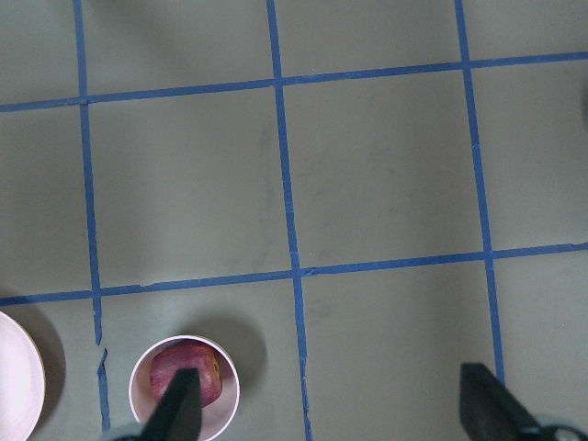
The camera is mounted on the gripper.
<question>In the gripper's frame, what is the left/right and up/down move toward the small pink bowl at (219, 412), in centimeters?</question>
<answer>left by 11, then down by 21</answer>
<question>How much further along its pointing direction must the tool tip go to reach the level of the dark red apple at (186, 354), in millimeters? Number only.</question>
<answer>307</answer>
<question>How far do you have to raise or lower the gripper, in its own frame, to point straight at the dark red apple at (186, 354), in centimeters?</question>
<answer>down by 12</answer>
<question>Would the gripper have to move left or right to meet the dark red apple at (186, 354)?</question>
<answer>left</answer>
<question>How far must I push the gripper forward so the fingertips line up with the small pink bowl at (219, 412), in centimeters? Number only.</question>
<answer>33</answer>
